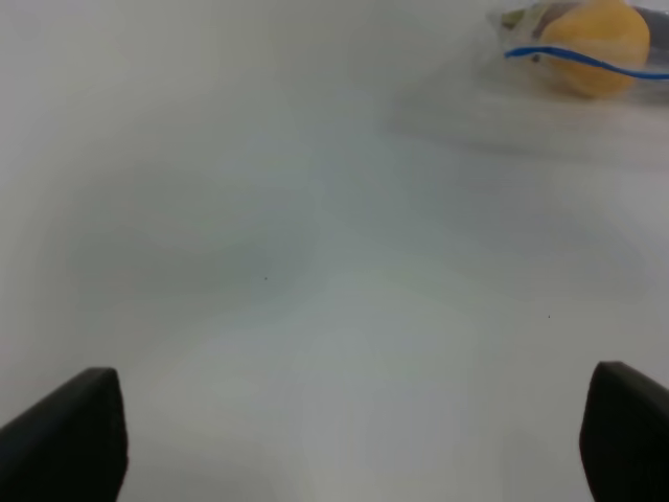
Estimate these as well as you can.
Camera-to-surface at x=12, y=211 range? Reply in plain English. 0.451 metres.
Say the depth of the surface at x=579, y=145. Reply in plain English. It's roughly 0.524 metres from the lens.
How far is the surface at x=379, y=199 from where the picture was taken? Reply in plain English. Its depth is about 0.480 metres.
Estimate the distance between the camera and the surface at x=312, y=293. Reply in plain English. The depth is 0.427 metres.
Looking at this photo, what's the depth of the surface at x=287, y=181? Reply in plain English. Its depth is about 0.484 metres.
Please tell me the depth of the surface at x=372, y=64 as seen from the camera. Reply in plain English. Maybe 0.570 metres.
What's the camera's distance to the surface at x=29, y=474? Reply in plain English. 0.091 metres.
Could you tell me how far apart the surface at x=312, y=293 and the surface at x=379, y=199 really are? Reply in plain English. They're about 0.099 metres apart.
